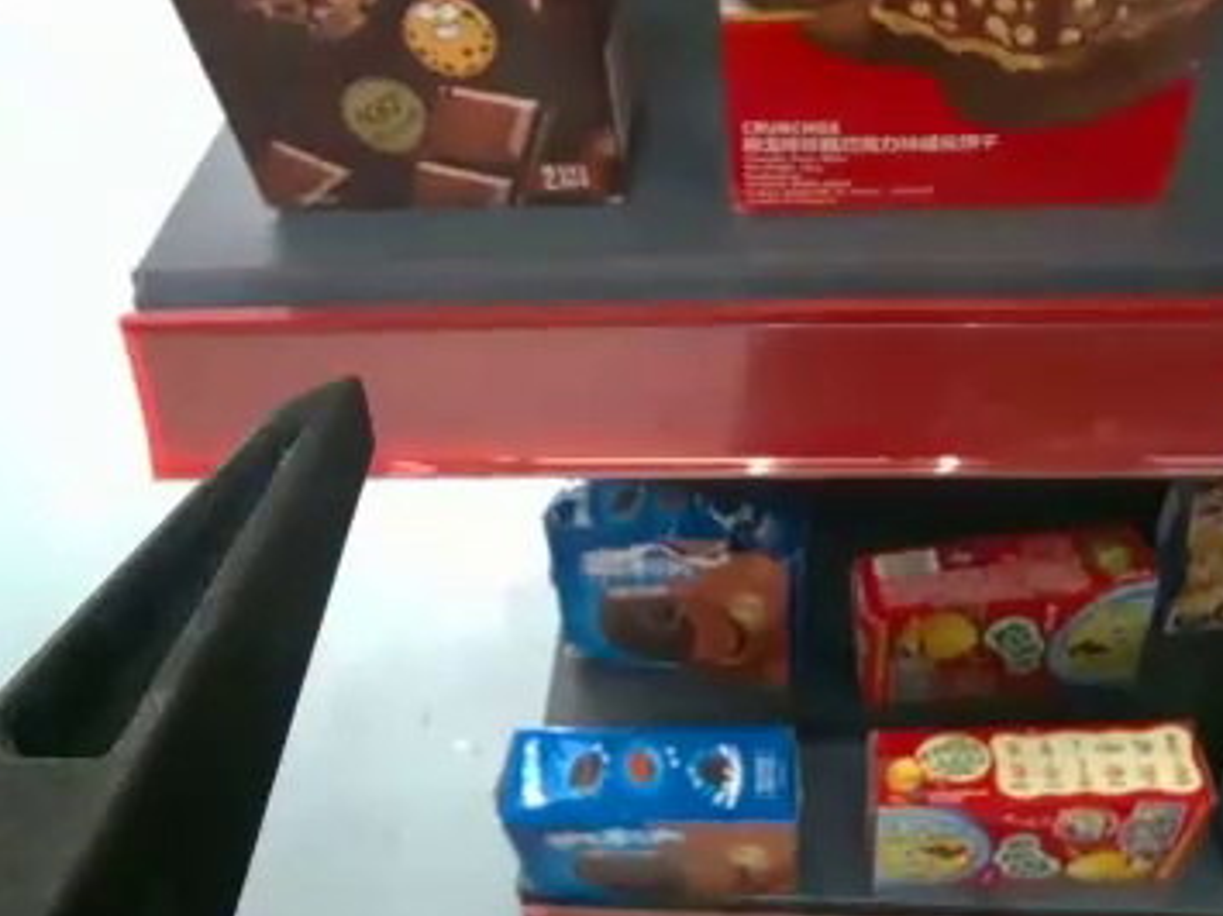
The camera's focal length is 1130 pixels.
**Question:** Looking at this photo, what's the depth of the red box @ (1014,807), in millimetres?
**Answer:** 499mm

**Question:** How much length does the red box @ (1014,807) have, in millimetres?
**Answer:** 146mm

